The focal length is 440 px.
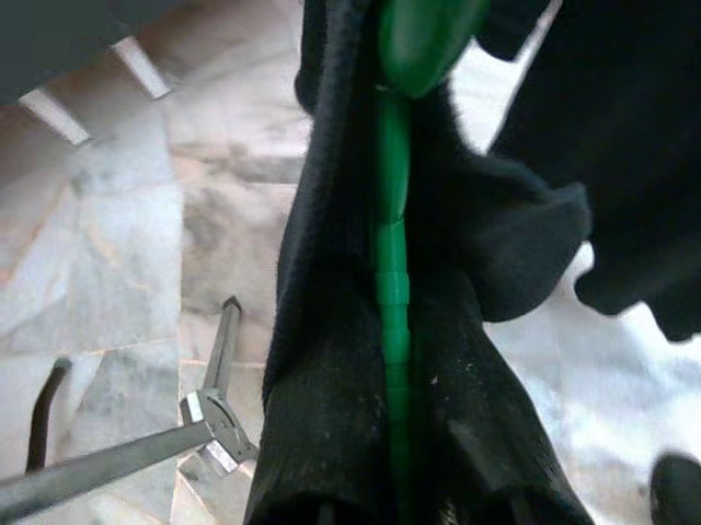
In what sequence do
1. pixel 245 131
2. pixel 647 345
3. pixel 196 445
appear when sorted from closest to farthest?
pixel 196 445
pixel 647 345
pixel 245 131

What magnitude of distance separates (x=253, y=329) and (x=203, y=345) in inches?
3.52

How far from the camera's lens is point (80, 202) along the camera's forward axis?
863 millimetres

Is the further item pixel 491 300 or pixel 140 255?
pixel 140 255

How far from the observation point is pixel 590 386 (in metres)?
0.63

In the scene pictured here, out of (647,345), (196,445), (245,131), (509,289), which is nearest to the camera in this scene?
(509,289)

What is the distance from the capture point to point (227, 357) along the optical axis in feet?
1.95

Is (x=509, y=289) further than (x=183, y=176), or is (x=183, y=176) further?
(x=183, y=176)

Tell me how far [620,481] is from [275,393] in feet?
2.31

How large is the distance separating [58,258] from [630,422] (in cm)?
99.8

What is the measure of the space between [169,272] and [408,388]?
797mm

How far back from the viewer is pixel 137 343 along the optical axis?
75.4cm

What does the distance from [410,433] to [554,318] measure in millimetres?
678

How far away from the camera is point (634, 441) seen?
0.60m

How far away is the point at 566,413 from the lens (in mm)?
625

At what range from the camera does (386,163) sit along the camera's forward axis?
0.228 ft

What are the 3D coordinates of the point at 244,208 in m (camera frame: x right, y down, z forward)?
(-0.191, -0.105, 0.812)

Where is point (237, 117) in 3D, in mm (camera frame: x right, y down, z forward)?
(-222, -295, 875)

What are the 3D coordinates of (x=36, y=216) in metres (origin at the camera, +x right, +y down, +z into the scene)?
(-0.619, -0.099, 0.869)

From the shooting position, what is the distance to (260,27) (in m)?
0.94

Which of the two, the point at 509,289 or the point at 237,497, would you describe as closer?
the point at 509,289

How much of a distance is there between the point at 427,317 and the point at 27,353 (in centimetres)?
92.9

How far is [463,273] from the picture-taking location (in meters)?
0.09
